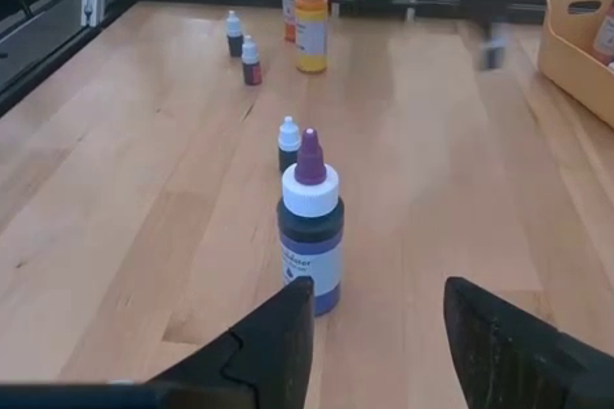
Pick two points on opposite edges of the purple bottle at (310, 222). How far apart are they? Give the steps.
True size ~ 3.2 cm
Edges: (278, 222), (343, 222)
Size in the image = 343 - 278 = 65 px
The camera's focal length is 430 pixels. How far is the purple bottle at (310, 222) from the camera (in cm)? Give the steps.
Distance from the camera = focal length * true size / size in the image = 430 * 3.2 / 65 = 21.2 cm
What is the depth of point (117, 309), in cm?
25.3
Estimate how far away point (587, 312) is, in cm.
26.2
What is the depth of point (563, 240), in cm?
30.4
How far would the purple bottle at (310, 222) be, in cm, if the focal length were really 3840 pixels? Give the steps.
Distance from the camera = focal length * true size / size in the image = 3840 * 3.2 / 65 = 189.0 cm
